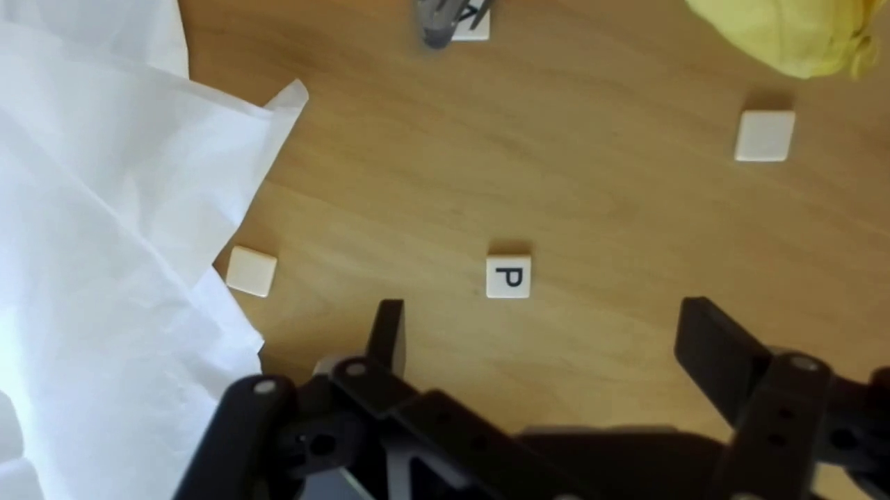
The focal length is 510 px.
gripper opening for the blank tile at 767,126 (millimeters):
20
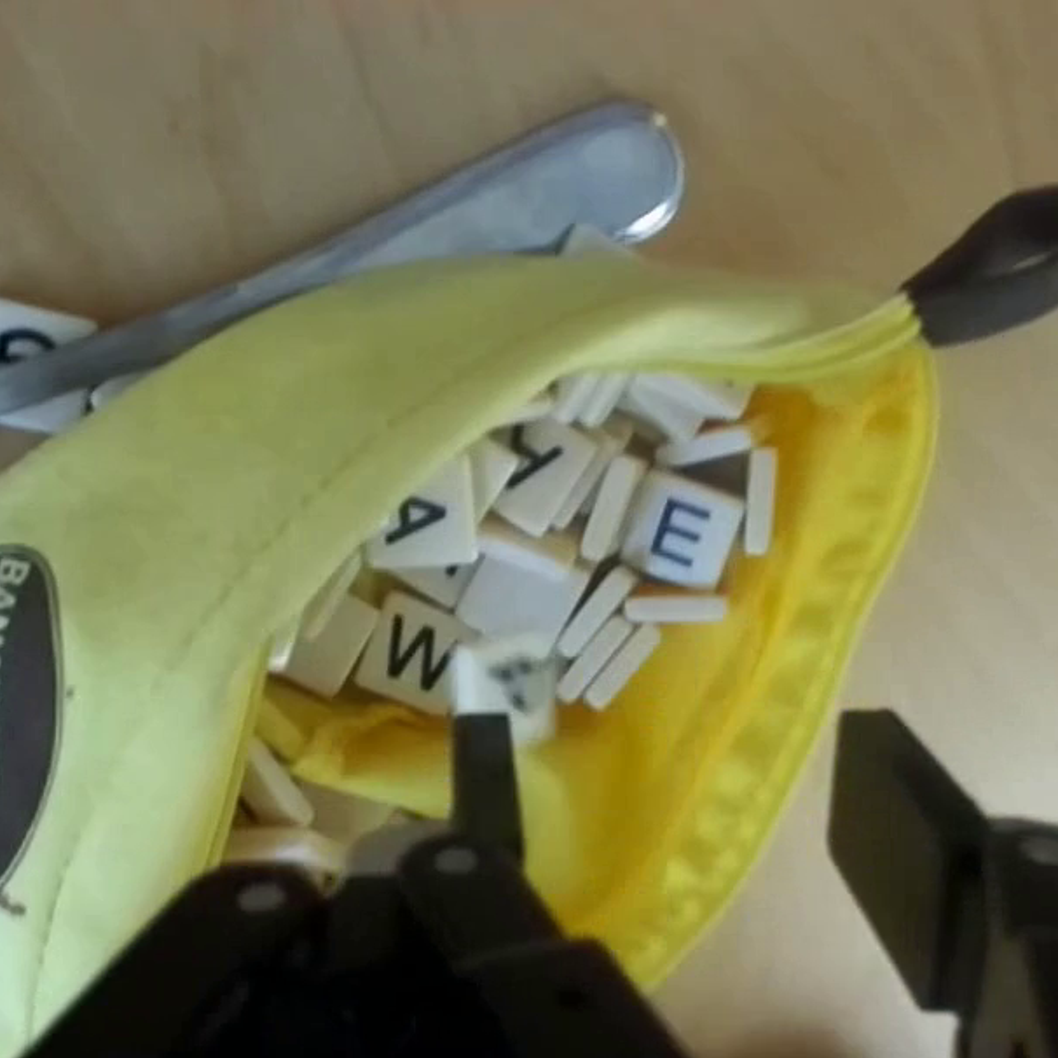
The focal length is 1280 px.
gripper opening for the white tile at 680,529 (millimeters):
18
